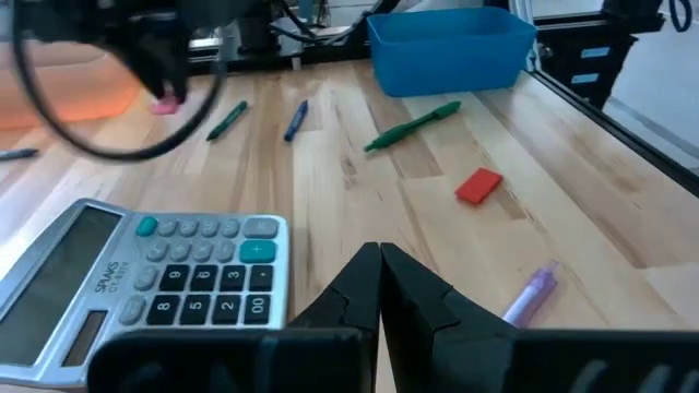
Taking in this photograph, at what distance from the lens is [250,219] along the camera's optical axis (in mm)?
257

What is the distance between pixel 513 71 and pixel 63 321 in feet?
1.577

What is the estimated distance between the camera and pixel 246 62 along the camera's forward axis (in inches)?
20.25

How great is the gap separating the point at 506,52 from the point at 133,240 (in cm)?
42.1

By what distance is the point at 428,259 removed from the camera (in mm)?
243

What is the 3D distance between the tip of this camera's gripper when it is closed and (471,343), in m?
0.063

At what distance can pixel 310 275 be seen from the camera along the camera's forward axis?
238 millimetres

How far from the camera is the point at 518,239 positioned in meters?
0.253

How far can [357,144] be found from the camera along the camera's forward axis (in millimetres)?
361

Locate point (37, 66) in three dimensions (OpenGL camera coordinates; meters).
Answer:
(-0.420, 0.179, -0.469)

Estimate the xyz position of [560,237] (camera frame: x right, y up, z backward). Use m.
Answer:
(0.150, -0.027, -0.252)

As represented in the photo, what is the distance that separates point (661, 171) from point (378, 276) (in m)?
0.346

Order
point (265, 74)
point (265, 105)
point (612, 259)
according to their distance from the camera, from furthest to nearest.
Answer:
point (265, 74) > point (265, 105) > point (612, 259)

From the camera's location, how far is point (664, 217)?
10.30 inches

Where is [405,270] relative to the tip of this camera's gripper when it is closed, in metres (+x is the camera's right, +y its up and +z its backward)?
(0.003, 0.002, 0.026)

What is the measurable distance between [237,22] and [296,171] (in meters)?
0.312

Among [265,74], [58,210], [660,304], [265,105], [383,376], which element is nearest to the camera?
[383,376]

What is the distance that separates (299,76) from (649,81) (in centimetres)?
298.2

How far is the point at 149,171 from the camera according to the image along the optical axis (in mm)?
341

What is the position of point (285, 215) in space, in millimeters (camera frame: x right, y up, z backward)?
(-53, -13, -285)

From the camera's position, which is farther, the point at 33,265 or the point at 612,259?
the point at 612,259

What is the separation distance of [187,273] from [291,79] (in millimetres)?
356

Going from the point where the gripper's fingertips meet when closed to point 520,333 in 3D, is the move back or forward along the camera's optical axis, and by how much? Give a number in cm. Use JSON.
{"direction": "back", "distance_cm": 7.3}

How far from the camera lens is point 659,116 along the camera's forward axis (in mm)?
2097

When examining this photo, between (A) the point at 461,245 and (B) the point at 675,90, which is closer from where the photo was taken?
(A) the point at 461,245

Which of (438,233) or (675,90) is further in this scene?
(675,90)

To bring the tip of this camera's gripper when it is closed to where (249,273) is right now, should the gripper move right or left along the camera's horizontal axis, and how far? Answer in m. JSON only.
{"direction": "left", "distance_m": 0.075}
